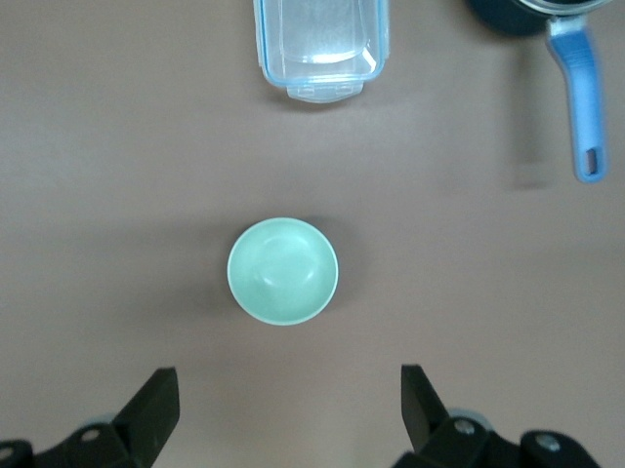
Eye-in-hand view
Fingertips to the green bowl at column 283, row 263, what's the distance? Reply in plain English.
The green bowl at column 283, row 263 is located 33.2 centimeters from the end effector's fingertips.

